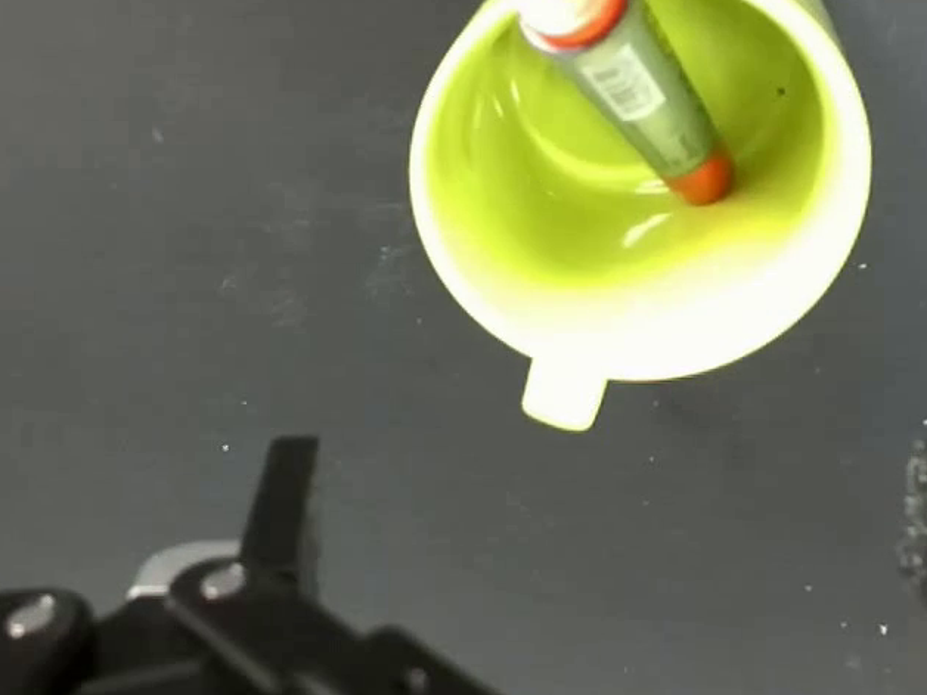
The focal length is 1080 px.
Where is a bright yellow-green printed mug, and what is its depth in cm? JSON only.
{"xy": [625, 284], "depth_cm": 25.8}
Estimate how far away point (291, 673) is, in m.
0.094
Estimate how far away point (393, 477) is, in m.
0.395
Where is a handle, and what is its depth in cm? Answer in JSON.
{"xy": [560, 387], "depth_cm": 26.2}
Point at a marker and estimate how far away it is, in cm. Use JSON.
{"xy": [585, 18], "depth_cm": 17.4}
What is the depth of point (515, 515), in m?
0.393
